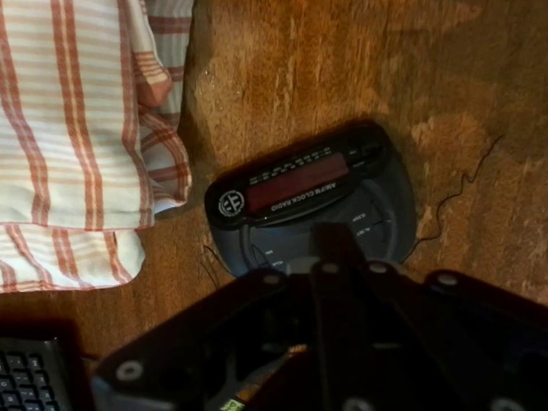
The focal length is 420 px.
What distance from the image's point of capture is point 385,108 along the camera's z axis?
28.6 centimetres

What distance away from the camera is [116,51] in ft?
0.651

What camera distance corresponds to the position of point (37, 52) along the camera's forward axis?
0.610 ft

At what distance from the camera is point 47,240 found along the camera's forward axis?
0.224 m

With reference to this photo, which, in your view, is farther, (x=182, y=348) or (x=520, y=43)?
(x=520, y=43)

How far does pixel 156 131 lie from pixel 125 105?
4.6cm

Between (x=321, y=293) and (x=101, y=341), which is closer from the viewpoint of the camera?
(x=321, y=293)

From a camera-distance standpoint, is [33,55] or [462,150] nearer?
[33,55]

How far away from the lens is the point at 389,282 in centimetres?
12.2

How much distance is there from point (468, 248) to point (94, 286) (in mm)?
273

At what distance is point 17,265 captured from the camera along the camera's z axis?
0.803ft

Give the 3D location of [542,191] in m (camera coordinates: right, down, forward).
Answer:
(0.194, -0.010, 0.315)

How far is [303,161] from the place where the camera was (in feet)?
0.907

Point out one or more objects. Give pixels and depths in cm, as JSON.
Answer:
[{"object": "clock", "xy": [302, 191], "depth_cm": 26.8}]

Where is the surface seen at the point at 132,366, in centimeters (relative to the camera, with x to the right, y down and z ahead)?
(-2.9, 3.3, 8.5)

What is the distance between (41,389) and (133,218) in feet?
0.753

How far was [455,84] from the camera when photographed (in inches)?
11.08

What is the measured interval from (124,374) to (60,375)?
0.324m
